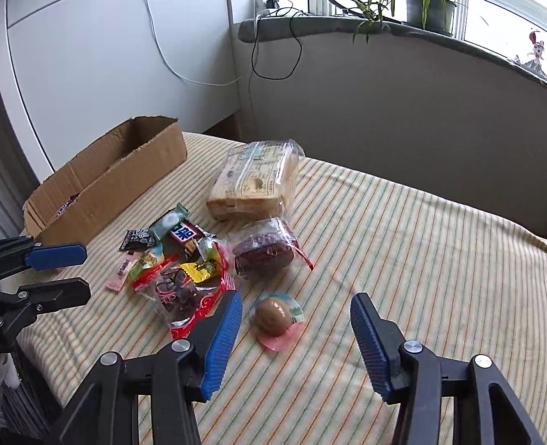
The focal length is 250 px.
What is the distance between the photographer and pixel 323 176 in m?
0.302

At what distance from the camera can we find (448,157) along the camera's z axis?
0.530 m

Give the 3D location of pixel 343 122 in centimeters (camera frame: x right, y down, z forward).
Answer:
(18.9, -28.1, 64.7)

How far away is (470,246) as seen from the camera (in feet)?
0.670

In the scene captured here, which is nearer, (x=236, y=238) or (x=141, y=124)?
(x=236, y=238)

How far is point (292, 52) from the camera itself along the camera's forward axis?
0.589 meters

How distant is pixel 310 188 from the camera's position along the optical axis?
0.289m

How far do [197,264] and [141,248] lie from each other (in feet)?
0.280

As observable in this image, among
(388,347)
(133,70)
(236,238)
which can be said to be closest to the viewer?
(388,347)

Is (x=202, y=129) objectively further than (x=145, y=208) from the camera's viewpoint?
Yes

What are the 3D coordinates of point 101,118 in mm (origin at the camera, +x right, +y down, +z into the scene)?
(-387, -233, 435)

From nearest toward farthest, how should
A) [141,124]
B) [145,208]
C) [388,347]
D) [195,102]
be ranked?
1. [388,347]
2. [145,208]
3. [141,124]
4. [195,102]

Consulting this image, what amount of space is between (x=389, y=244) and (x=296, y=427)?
0.179m

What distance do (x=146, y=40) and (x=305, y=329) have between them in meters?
0.665

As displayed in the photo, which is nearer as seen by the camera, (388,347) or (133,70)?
(388,347)

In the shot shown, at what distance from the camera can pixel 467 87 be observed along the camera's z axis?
39.2 cm

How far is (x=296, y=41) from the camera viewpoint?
22.11 inches

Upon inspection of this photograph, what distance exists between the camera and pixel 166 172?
1.110ft

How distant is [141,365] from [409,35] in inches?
26.75

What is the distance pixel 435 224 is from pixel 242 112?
0.750m

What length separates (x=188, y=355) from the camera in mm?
70

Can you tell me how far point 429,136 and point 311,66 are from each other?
14.22 inches

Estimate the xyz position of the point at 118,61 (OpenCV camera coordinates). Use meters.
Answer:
(-0.356, -0.361, 0.402)
